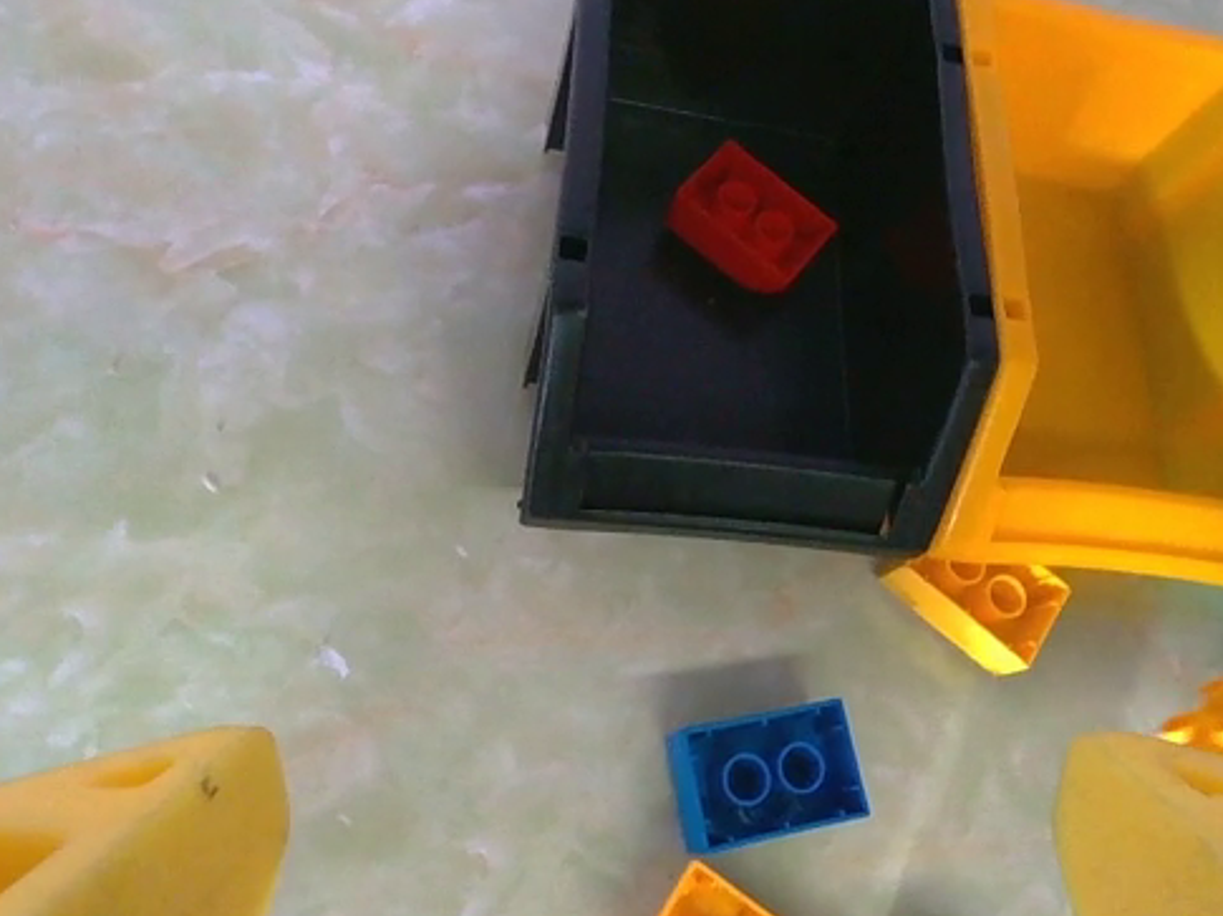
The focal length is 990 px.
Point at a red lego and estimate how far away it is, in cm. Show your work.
Location: (735, 208)
Edges: (692, 176), (803, 267)
Apparent size = √((803 - 692)² + (267 - 176)²) = 144 px
Real size ≈ 4.8 cm
Distance from the camera = focal length × real size / apparent size = 990 × 4.8 / 144 = 33.0 cm
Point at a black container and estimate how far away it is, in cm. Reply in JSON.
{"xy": [805, 415], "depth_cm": 33.0}
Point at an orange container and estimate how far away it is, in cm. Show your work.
Location: (1176, 415)
Edges: (1148, 570), (1172, 28)
Apparent size = √((1172 - 1148)² + (570 - 28)²) = 543 px
Real size ≈ 18.3 cm
Distance from the camera = focal length × real size / apparent size = 990 × 18.3 / 543 = 33.4 cm
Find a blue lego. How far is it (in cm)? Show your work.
Location: (767, 775)
Edges: (676, 796), (853, 753)
Apparent size = √((853 - 676)² + (796 - 753)²) = 182 px
Real size ≈ 5.0 cm
Distance from the camera = focal length × real size / apparent size = 990 × 5.0 / 182 = 27.2 cm
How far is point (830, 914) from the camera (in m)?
0.28
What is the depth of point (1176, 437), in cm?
35.0
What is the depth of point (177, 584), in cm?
26.9
